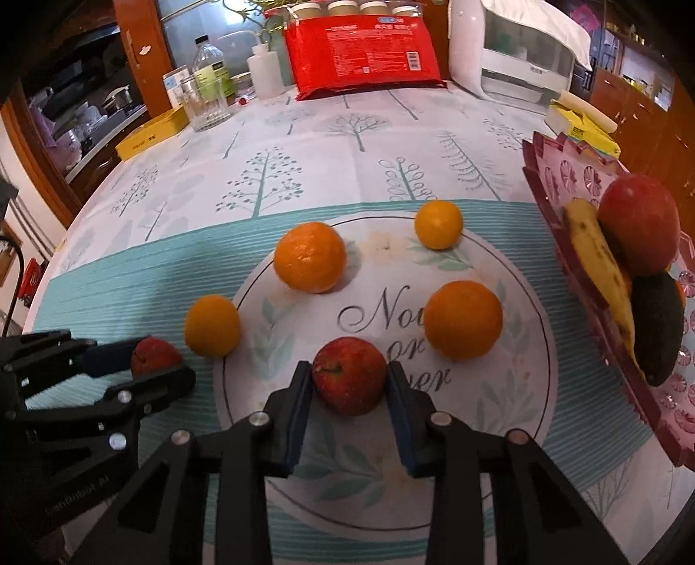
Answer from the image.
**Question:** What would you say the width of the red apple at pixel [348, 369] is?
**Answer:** It's about 1.2in across.

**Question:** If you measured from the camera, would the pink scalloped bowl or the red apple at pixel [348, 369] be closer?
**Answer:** The red apple, by the look of it.

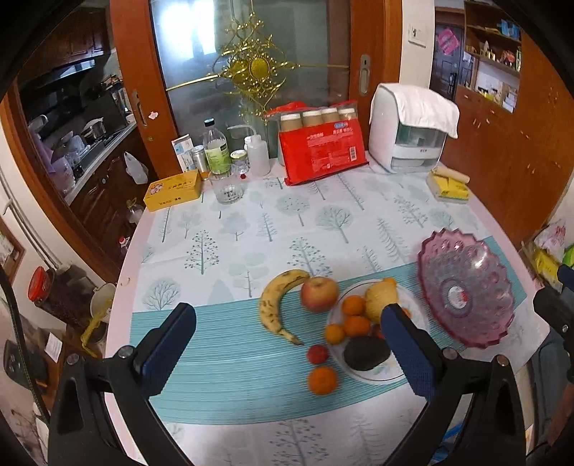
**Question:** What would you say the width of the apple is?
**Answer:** It's about 2.5in across.

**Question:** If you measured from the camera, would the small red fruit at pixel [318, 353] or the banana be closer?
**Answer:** The small red fruit, by the look of it.

